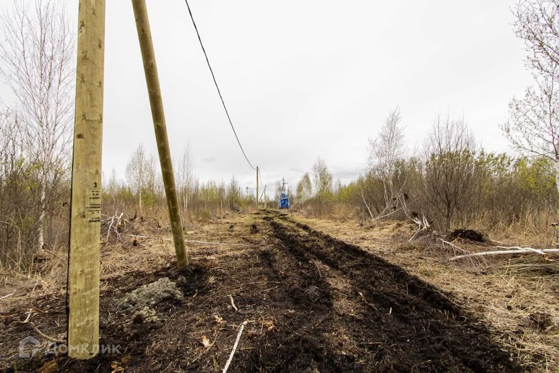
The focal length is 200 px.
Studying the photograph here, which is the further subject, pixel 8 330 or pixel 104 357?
pixel 8 330

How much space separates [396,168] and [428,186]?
6.21 metres

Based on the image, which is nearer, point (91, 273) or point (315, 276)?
point (91, 273)

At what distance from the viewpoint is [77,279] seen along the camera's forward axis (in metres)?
1.50

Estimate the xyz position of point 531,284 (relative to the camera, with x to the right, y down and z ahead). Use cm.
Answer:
(403, 156, 325)

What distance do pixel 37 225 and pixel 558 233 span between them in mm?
10881

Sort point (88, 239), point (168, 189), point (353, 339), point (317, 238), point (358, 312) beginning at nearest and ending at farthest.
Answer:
1. point (88, 239)
2. point (353, 339)
3. point (358, 312)
4. point (168, 189)
5. point (317, 238)

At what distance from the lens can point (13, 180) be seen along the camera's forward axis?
4039 millimetres

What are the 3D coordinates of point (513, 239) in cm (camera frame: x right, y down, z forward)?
(611, 137, 530)

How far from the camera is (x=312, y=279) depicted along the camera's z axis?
11.6ft

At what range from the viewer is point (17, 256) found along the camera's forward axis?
384 cm

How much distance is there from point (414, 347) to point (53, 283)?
5098mm

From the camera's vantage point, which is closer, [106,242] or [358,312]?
[358,312]

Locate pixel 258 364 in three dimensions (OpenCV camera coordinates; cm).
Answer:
(-17, 145, 166)

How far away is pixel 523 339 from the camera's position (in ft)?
6.59

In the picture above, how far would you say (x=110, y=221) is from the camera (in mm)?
6375

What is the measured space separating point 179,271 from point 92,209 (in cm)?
225

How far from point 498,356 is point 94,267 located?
11.3 feet

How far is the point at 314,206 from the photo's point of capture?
68.1ft

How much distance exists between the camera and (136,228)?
7.43 metres

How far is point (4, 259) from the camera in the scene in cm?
386

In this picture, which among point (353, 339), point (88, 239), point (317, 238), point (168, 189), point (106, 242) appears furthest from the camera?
point (317, 238)

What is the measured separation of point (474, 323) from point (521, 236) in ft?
16.7
